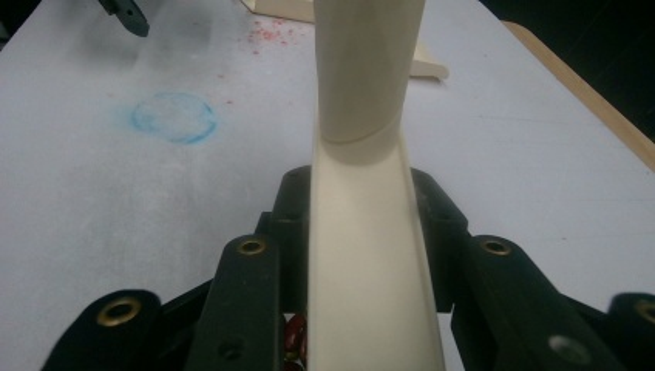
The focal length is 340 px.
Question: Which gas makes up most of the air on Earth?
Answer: Nitrogen

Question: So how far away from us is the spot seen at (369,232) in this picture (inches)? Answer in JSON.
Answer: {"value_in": 3.3}

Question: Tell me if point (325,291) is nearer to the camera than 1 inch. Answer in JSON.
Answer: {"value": false}

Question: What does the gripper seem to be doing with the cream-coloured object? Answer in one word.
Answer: Holding

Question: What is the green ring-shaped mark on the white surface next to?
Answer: The ring is blue, not green; it's near some red specks.

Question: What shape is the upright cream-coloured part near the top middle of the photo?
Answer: It looks like a cylinder.

